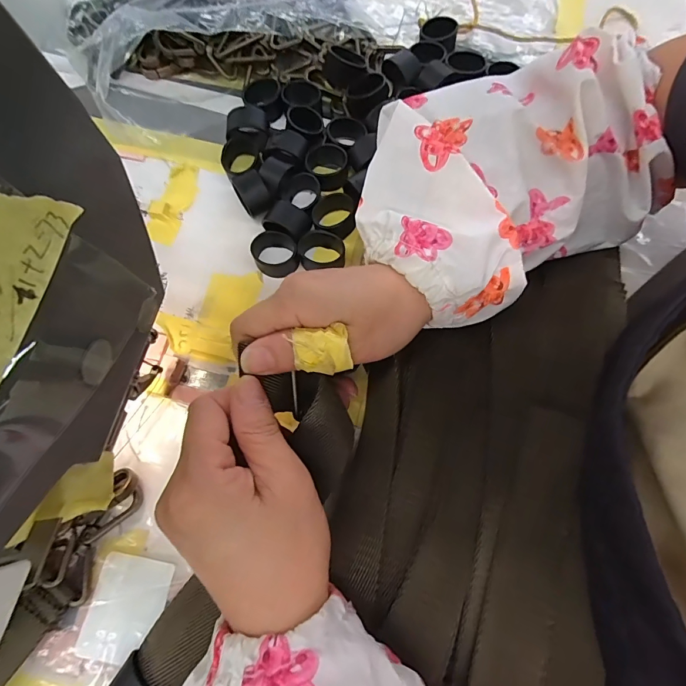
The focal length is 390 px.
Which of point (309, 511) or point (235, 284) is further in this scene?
point (235, 284)

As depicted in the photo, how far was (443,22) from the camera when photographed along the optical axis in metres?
0.318

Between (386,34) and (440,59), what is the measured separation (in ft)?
0.206

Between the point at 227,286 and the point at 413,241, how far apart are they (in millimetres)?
138

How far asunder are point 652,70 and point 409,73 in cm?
15.6

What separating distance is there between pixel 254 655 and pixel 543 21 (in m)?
0.497

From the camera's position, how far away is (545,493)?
212 millimetres

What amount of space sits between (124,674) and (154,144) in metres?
0.332

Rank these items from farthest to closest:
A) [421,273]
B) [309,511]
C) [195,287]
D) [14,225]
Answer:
[195,287]
[421,273]
[309,511]
[14,225]

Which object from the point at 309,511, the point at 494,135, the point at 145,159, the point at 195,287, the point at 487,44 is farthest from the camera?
the point at 487,44

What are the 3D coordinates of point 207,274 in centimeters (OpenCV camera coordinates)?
(-9.5, -4.8, 27.4)

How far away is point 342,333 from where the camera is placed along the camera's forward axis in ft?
0.597

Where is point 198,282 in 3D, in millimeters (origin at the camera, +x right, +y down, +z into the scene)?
(-101, -42, 273)

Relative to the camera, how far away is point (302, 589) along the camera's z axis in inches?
5.97

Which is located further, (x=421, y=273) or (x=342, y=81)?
(x=342, y=81)

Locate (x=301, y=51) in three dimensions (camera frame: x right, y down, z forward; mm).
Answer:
(-34, -235, 317)

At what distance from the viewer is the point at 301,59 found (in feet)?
1.049

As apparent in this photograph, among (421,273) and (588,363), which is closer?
(421,273)

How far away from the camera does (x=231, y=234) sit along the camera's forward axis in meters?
0.282

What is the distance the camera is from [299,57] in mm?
320

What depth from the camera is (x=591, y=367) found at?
22.5cm

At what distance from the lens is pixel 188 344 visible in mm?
257
